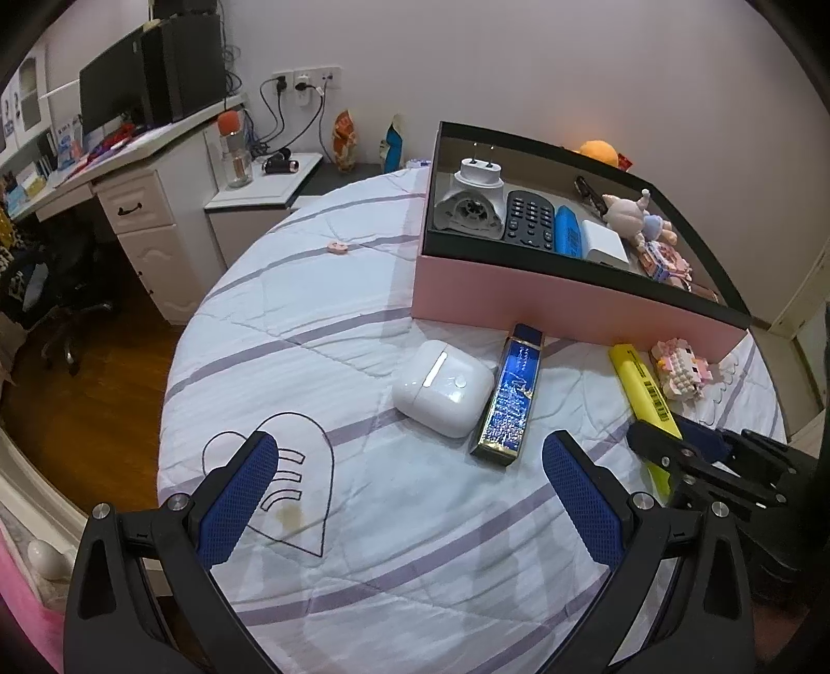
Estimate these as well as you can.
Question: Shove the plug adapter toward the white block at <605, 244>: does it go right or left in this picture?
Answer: right

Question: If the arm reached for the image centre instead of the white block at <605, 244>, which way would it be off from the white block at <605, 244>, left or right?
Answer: left

